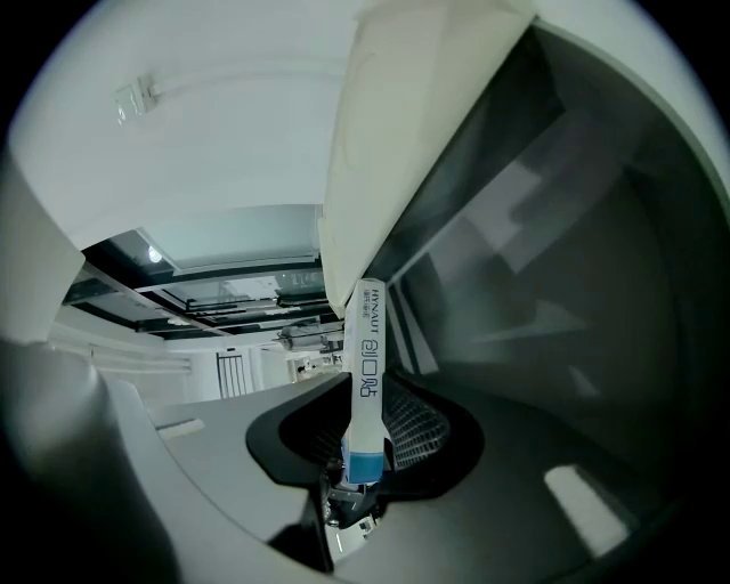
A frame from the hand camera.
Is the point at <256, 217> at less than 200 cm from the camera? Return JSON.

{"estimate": true}

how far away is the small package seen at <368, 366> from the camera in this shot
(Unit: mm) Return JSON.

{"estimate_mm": 105}

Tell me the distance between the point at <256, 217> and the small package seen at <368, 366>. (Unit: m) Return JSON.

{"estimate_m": 1.113}

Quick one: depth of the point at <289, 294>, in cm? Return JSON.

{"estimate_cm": 194.7}

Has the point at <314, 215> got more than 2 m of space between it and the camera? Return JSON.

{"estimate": false}

